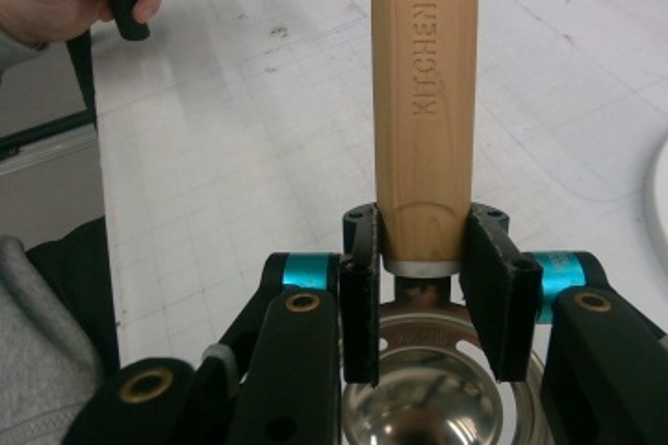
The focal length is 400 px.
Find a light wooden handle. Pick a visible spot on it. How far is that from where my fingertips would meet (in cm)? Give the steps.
Where the fingertips would meet: pixel (412, 245), depth ≈ 11.2 cm
Light wooden handle: pixel (422, 28), depth ≈ 9.1 cm
Forward = object depth - fingertip depth = 9.1 - 11.2 = -2.1 cm
Right of the fingertips ≈ 0.1 cm
Down from the fingertips ≈ -5.0 cm
Distance = √(forward² + right² + down²) = √((-2.1)² + 0.1² + (-5.0)²) = 5.4 cm
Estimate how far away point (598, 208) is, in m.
0.24
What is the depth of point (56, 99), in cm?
138.2
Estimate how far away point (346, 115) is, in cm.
30.6
